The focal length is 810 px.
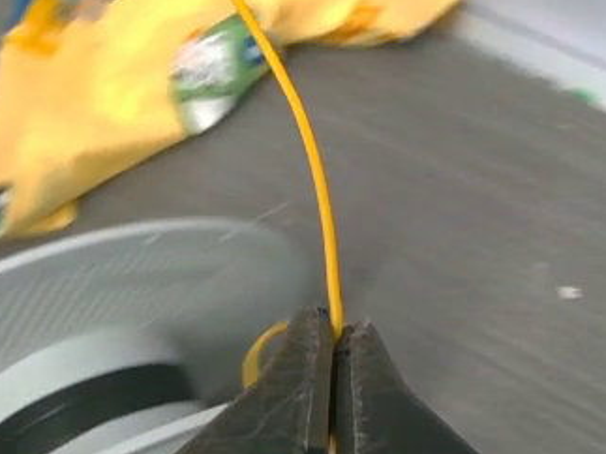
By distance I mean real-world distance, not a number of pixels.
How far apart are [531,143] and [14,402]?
0.295 meters

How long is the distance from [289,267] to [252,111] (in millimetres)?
180

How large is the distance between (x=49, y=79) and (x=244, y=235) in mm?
239

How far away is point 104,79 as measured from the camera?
482mm

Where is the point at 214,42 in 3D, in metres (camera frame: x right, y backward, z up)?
(-0.048, -0.453, 0.102)

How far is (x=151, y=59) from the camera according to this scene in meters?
0.475

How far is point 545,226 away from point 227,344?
7.46 inches

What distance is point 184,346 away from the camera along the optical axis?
0.308 metres

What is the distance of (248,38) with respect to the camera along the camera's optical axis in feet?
1.478

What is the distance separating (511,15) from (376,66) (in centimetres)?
8.8

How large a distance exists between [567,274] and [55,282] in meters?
0.261

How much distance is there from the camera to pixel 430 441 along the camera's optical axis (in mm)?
87

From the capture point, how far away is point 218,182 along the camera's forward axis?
0.459m

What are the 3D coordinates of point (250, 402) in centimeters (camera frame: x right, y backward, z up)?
(-0.6, -10.2, -2.2)

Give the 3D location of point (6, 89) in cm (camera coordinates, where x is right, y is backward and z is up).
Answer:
(-17.0, -48.0, 7.9)

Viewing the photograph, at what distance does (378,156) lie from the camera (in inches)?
17.76

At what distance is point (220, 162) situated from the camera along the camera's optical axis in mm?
465

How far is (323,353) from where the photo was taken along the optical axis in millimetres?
124
